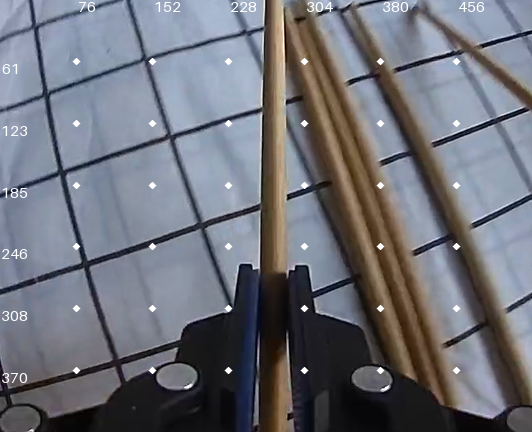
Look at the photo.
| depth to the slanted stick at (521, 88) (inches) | 7 |
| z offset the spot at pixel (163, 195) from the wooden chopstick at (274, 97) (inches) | 2 |
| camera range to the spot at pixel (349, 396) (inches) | 3 |
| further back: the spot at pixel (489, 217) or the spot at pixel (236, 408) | spot at pixel (489, 217) |
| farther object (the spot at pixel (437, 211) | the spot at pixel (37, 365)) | spot at pixel (437, 211) |
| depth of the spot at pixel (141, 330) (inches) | 7 |
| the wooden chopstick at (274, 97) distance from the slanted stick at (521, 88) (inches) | 4 |
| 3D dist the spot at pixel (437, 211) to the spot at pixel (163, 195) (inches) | 4 |
